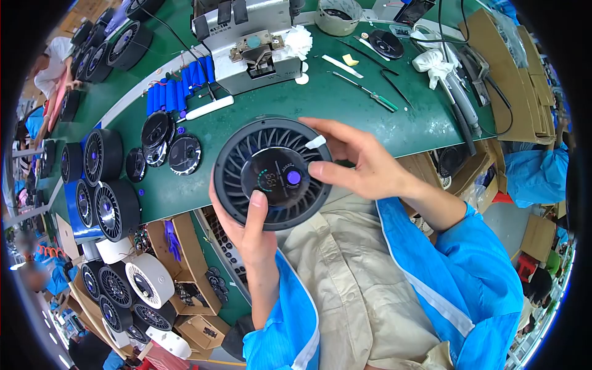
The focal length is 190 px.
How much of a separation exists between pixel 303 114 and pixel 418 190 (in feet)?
0.699

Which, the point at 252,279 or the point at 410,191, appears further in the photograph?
the point at 252,279

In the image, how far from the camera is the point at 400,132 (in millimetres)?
287

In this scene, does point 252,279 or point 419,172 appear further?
point 419,172

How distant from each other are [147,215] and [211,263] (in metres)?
0.209

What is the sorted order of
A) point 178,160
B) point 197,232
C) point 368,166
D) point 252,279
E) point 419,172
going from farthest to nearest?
1. point 419,172
2. point 197,232
3. point 178,160
4. point 252,279
5. point 368,166

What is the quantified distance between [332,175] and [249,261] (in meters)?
0.155

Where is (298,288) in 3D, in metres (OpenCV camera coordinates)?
(0.012, 0.158, 0.288)

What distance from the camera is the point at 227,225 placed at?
0.799 feet

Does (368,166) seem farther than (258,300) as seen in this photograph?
No

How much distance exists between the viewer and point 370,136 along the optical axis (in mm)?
199

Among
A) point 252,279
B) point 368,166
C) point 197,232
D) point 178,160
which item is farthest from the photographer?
point 197,232

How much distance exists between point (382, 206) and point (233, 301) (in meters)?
0.473

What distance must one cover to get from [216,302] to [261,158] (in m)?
0.451

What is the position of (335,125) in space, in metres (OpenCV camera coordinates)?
(0.052, -0.082, 0.210)

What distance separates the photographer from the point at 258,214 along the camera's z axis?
0.212m

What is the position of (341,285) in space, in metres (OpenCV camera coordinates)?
(0.076, 0.140, 0.260)

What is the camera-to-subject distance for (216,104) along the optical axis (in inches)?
11.20

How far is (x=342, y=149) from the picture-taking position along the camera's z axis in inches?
10.54

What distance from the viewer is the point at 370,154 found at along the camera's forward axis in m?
0.200

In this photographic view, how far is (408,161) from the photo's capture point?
2.054 feet

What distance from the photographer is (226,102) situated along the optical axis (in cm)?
28.4

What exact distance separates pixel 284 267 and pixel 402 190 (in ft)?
0.851
